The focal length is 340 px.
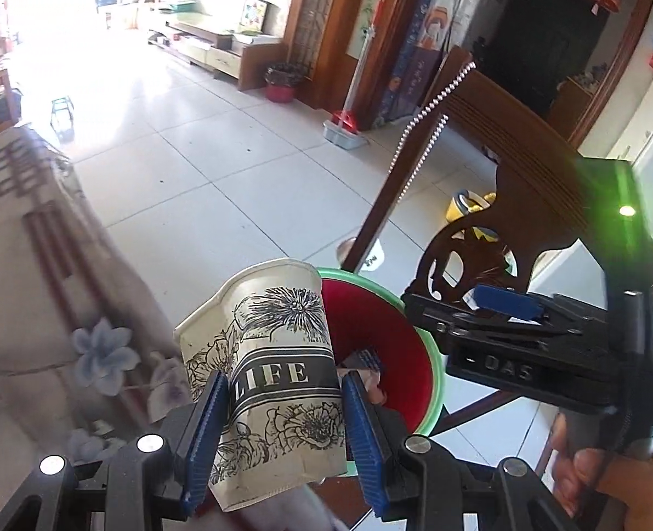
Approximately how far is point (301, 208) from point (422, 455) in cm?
147.2

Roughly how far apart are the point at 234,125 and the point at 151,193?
2.485ft

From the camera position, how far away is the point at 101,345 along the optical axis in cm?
21.2

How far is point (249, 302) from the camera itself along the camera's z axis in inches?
4.59

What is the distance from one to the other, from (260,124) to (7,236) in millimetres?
1872

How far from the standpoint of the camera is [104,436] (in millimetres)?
173

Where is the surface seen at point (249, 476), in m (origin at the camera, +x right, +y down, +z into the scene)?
(-0.023, 0.067, 0.089)

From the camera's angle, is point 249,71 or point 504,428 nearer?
point 504,428

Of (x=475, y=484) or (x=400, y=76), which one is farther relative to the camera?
(x=400, y=76)

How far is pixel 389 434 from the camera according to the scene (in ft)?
0.268

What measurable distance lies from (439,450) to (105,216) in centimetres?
148.3

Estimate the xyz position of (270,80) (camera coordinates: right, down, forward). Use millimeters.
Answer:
(-344, -1269, 2036)

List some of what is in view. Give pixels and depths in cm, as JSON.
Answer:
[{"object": "paper cup", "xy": [268, 367], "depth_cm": 10.2}, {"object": "table", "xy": [10, 279], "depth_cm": 21.3}]

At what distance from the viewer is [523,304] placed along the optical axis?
207mm

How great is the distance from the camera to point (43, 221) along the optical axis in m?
0.262

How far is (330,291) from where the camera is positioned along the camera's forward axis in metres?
0.434

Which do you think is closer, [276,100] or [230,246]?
[230,246]

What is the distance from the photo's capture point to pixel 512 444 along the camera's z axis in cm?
105.3
